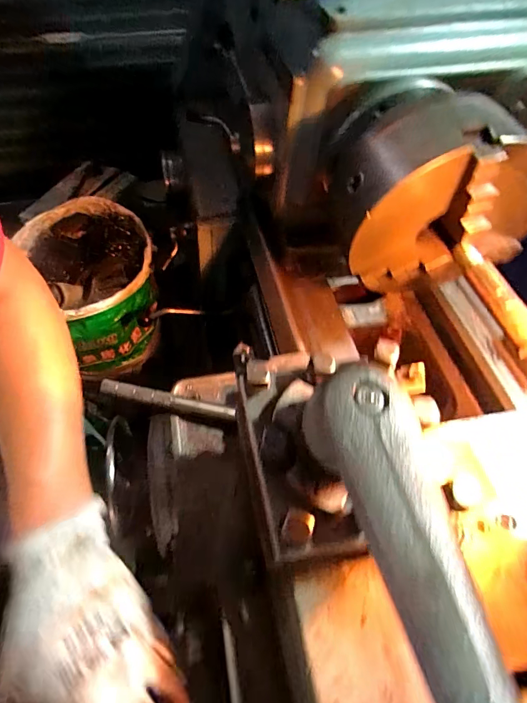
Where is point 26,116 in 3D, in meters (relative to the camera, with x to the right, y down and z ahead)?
(-1.023, -1.015, 1.463)

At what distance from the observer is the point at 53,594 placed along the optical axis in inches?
10.01

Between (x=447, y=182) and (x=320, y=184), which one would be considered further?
(x=320, y=184)

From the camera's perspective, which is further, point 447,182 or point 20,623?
point 447,182

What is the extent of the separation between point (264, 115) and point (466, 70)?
0.290 metres

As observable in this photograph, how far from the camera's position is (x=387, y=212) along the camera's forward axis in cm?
45.4

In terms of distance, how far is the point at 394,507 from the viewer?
0.735ft

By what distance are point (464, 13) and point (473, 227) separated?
0.960 ft

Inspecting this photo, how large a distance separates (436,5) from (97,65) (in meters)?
1.330

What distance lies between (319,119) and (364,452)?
48.0 centimetres

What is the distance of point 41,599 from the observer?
0.825ft

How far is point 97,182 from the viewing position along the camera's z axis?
4.299 feet

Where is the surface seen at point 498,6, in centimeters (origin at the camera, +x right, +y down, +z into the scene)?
(30.2, -44.7, 48.8)

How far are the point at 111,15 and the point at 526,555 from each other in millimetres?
1848

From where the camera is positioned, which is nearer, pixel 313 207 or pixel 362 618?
pixel 362 618

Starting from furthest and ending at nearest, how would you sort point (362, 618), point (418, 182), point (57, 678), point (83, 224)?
point (83, 224) → point (418, 182) → point (362, 618) → point (57, 678)

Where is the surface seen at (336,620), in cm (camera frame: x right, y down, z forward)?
(5.1, 20.1, 34.9)

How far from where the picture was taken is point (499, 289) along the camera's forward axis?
442 millimetres

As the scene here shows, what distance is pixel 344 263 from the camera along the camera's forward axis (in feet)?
2.533

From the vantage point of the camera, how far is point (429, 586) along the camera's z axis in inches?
8.09

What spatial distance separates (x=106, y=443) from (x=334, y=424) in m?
0.482

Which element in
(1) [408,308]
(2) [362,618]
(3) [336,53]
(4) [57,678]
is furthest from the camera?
(1) [408,308]

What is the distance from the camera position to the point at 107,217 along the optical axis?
1.045 m
